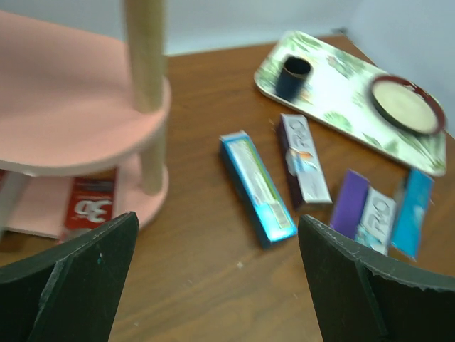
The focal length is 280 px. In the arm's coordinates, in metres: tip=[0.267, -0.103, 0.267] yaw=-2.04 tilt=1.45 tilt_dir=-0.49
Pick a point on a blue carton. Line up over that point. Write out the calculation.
Blue carton: at (269, 215)
Spot straight below the gripper: (187, 304)
Error right in the picture ≈ 0.107 m
Error up in the picture ≈ 0.115 m
Picture right, in the arm's axes = (cos(yaw), sin(yaw)) = (cos(-2.04), sin(-2.04)) = (-0.452, -0.892)
Picture up, in the arm's axes = (-sin(yaw), cos(yaw)) = (0.892, -0.452)
Move = error right * picture right + error up * picture up = 0.107 * (-0.452, -0.892) + 0.115 * (0.892, -0.452) = (0.054, -0.147) m
Goal = tip + move = (0.267, -0.103) + (0.054, -0.147) = (0.321, -0.250) m
Length of the move = sqrt(0.054^2 + (-0.147)^2) = 0.157 m
Lined up to begin with (within 0.02 m)? 0.157 >= 0.02, so no
